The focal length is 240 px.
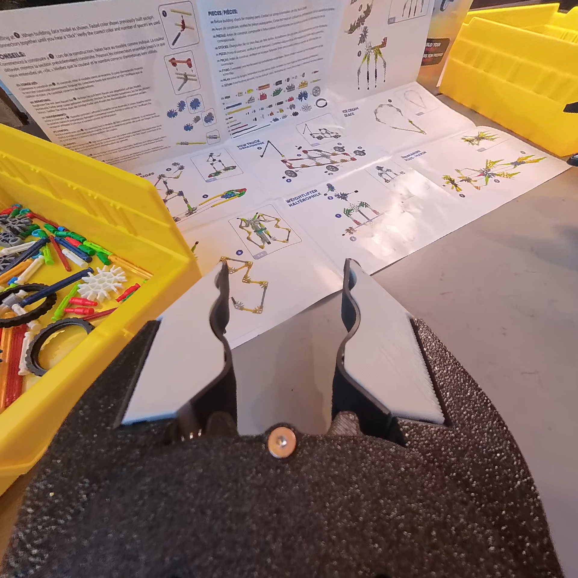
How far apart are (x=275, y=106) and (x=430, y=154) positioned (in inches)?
9.29

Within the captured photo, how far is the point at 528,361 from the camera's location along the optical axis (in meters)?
0.18

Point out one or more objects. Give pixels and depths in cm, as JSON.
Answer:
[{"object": "white folded instruction sheet", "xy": [312, 175], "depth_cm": 31.9}, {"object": "yellow bin", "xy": [94, 200], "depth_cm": 17.6}, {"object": "white snowflake connector", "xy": [100, 282], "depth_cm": 21.5}]

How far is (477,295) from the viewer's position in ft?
0.71

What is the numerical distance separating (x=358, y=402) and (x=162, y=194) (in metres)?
0.32

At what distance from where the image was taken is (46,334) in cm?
18.3

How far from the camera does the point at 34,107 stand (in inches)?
9.02

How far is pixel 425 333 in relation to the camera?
0.281 feet

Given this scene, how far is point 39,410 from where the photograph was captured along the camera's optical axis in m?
0.12

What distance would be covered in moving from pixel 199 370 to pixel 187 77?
345mm

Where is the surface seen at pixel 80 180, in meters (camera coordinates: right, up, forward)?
(-0.147, 0.077, 0.171)

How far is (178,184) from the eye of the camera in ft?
1.00

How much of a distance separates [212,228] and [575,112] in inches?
14.41

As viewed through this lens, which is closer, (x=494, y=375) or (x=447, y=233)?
(x=494, y=375)

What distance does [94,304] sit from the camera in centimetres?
20.3

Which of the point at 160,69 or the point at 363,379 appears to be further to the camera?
the point at 160,69

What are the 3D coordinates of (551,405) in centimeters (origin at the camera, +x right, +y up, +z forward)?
(17.8, -7.9, 16.5)

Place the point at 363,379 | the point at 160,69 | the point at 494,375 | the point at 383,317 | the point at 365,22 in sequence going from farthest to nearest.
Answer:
the point at 365,22
the point at 160,69
the point at 494,375
the point at 383,317
the point at 363,379
